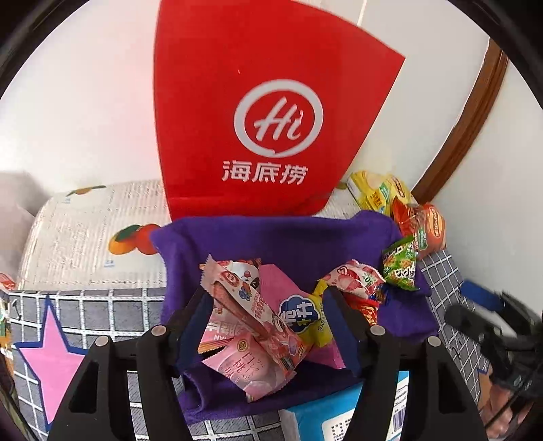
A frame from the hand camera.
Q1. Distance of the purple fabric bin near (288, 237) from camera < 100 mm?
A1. no

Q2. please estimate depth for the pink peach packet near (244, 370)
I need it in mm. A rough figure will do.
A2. Its depth is about 148 mm.

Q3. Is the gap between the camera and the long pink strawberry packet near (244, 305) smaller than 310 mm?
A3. yes

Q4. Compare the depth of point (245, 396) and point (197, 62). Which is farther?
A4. Point (245, 396) is the more distant one.

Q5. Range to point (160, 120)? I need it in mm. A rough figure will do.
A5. I'd estimate 142 mm.

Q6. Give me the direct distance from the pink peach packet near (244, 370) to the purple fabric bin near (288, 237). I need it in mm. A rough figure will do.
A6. Around 168 mm, point to point.

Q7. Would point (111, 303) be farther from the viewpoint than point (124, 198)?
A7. no

